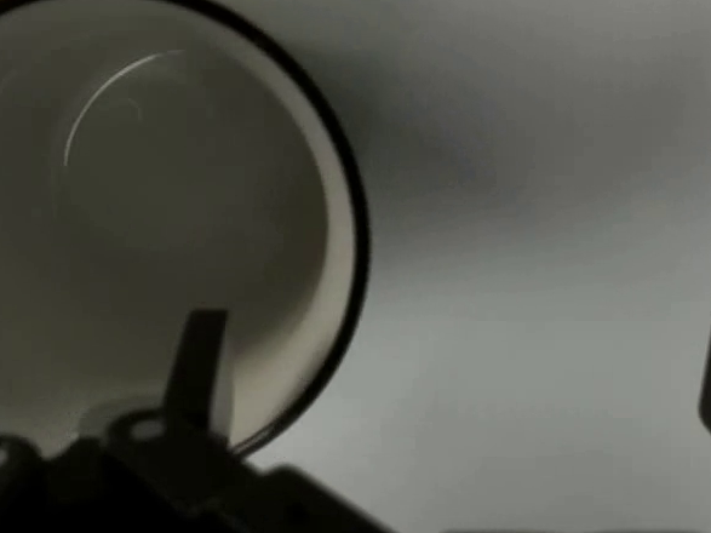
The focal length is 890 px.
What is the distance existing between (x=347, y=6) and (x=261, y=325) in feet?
0.284

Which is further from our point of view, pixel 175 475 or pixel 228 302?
pixel 228 302

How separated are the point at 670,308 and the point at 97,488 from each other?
7.23 inches

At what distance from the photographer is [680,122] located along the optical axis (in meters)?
0.238

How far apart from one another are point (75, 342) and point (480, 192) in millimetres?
113

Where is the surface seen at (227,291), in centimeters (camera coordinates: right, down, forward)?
(-3.6, 0.7, 24.5)

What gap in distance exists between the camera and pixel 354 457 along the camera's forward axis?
26.4cm

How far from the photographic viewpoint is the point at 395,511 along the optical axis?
268 mm

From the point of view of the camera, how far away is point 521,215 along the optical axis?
245 millimetres

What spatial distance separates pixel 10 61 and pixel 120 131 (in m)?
0.050

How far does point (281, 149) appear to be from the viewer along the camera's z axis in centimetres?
23.6

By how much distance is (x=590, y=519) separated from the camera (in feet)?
0.877

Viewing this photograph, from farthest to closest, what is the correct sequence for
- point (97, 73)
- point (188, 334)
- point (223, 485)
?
point (97, 73) > point (188, 334) > point (223, 485)

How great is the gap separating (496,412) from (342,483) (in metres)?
0.050

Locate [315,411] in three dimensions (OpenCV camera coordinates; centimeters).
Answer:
(-1.2, 4.2, 26.2)

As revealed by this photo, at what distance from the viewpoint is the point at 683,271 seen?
248 mm

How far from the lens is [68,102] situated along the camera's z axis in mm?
223

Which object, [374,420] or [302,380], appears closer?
[302,380]

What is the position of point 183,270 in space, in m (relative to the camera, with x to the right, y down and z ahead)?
(-0.048, 0.001, 0.243)

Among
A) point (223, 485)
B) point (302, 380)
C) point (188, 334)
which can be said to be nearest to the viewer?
point (223, 485)

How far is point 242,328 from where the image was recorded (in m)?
0.235

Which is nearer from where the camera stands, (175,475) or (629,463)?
(175,475)

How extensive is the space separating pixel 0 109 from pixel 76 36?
0.024 meters
